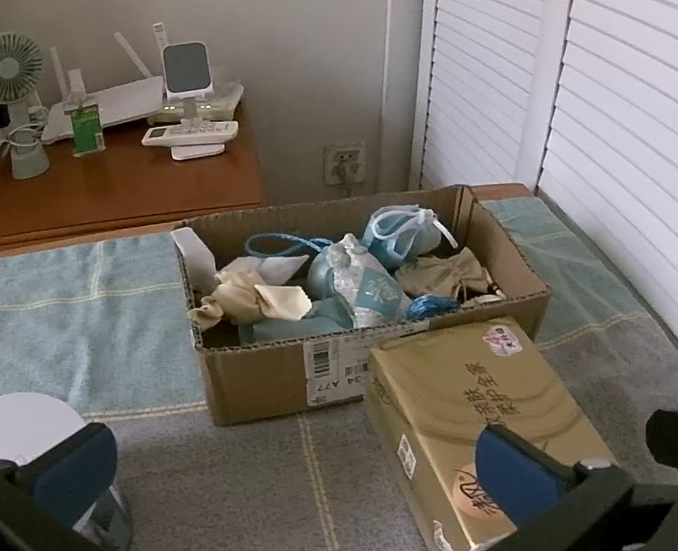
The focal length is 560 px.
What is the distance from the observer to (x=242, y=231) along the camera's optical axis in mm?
400

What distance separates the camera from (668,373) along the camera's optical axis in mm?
364

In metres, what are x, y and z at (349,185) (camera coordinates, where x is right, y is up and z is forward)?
(0.023, 0.186, 1.146)

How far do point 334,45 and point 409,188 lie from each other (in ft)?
1.08

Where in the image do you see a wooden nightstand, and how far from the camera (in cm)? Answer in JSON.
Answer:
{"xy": [107, 189], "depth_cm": 67.5}

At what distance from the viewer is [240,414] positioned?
32.4 centimetres

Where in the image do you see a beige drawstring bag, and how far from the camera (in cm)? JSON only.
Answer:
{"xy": [443, 273], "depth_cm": 39.8}

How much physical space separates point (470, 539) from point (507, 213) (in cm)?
37.5

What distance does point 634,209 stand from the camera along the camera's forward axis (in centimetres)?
45.9

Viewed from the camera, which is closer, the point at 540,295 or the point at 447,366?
the point at 447,366

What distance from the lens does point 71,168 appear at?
28.31 inches

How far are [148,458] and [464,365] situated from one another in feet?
0.63

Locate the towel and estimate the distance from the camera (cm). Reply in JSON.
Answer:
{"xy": [93, 310], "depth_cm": 41.0}

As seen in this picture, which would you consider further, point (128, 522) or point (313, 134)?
point (313, 134)

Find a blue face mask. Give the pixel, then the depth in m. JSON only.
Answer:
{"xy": [396, 236], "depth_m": 0.371}

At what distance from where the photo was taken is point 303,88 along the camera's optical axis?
994 mm

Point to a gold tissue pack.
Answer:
[483, 416]

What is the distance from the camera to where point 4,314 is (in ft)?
1.32

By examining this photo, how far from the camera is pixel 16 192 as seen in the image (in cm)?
67.1

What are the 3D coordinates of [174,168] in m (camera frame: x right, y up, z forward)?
(-0.219, 0.145, 0.719)

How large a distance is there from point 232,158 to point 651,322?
56.2 centimetres

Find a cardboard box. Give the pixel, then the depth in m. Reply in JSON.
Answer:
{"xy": [272, 379], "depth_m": 0.311}

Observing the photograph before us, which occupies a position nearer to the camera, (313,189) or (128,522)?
(128,522)
